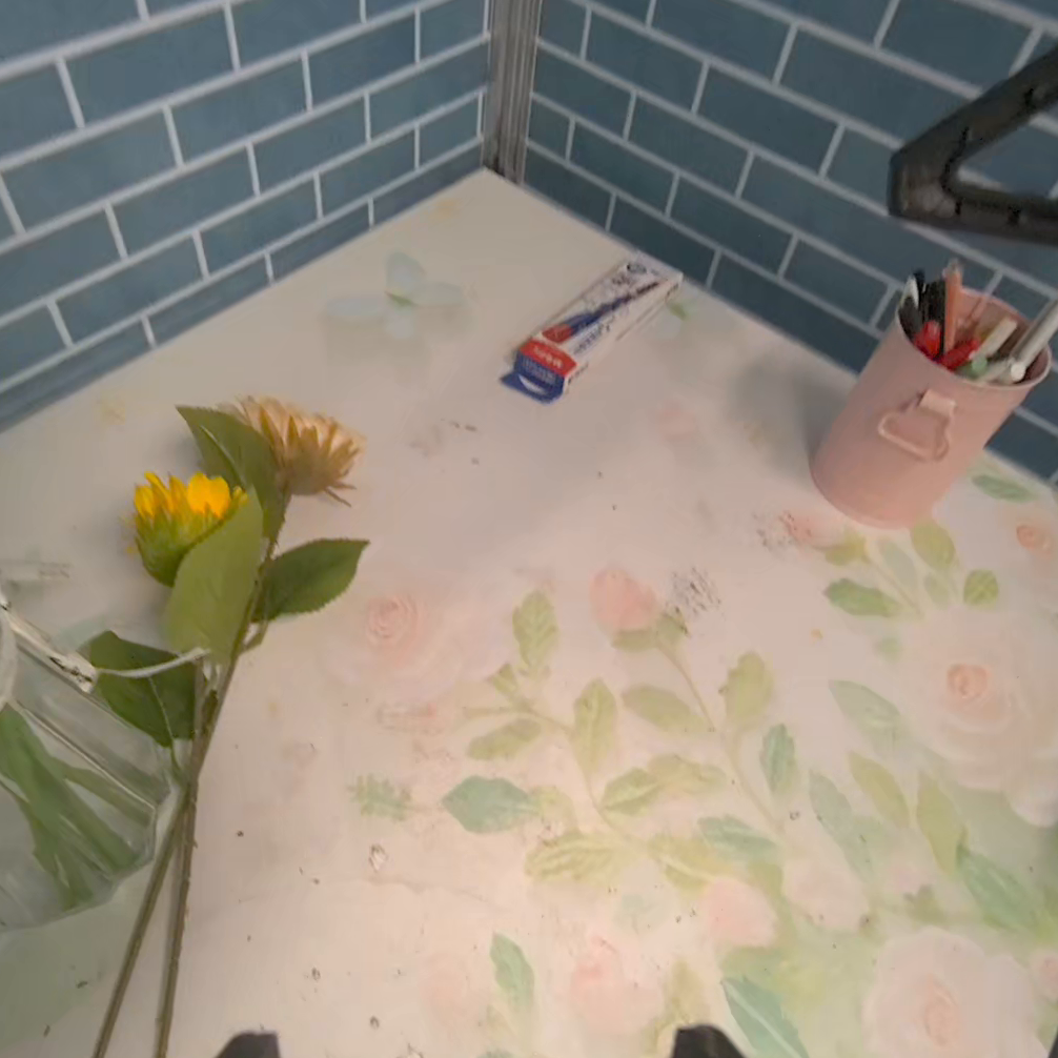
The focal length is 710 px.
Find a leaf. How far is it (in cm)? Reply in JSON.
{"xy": [491, 806], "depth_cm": 38.8}
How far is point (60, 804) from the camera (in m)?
0.28
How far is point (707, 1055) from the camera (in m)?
0.08
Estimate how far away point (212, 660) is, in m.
0.37
